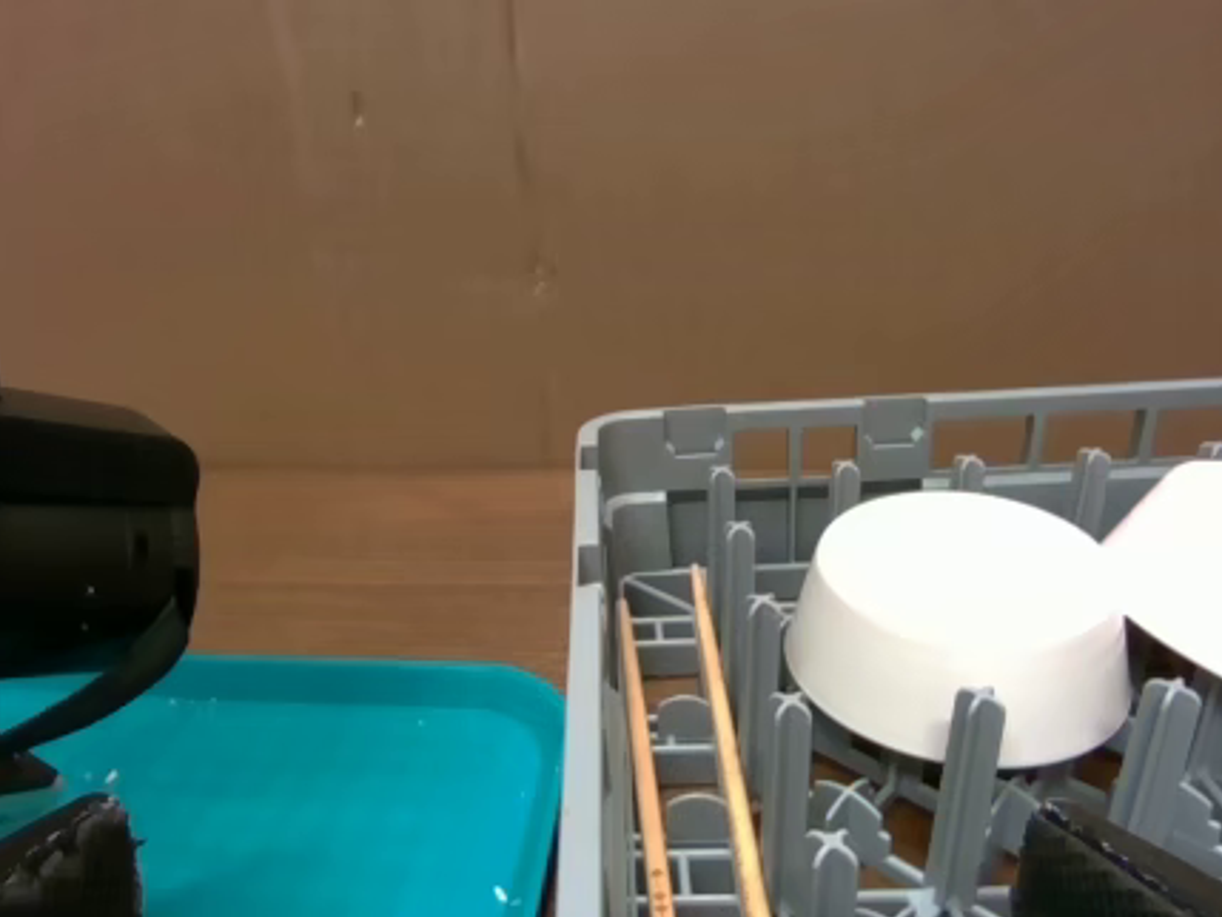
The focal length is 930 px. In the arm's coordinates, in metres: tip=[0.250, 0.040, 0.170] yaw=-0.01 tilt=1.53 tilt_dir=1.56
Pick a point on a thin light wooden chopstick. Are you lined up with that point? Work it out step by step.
Thin light wooden chopstick: at (756, 907)
Going straight down, the gripper lands: below the picture
Error right in the picture: about 0.042 m
Error up in the picture: about 0.113 m
Picture right, in the arm's axes = (cos(yaw), sin(yaw)) = (cos(-0.01), sin(-0.01)) = (1.000, -0.010)
Picture up, in the arm's axes = (-sin(yaw), cos(yaw)) = (0.010, 1.000)
Move = error right * picture right + error up * picture up = 0.042 * (1.000, -0.010) + 0.113 * (0.010, 1.000) = (0.043, 0.113) m
New position = tip + move = (0.250, 0.040) + (0.043, 0.113) = (0.293, 0.153) m
Length of the move = sqrt(0.043^2 + 0.113^2) = 0.121 m
Lined up (within 0.02 m)? 0.121 >= 0.02, so no
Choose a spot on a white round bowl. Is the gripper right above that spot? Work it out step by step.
White round bowl: at (958, 588)
Going straight down, the gripper lands: below the picture
Error right in the picture: about 0.117 m
Error up in the picture: about 0.185 m
Picture right, in the arm's axes = (cos(yaw), sin(yaw)) = (cos(-0.01), sin(-0.01)) = (1.000, -0.010)
Picture up, in the arm's axes = (-sin(yaw), cos(yaw)) = (0.010, 1.000)
Move = error right * picture right + error up * picture up = 0.117 * (1.000, -0.010) + 0.185 * (0.010, 1.000) = (0.119, 0.184) m
New position = tip + move = (0.250, 0.040) + (0.119, 0.184) = (0.369, 0.224) m
Length of the move = sqrt(0.119^2 + 0.184^2) = 0.219 m
Lined up (within 0.02 m)? 0.219 >= 0.02, so no
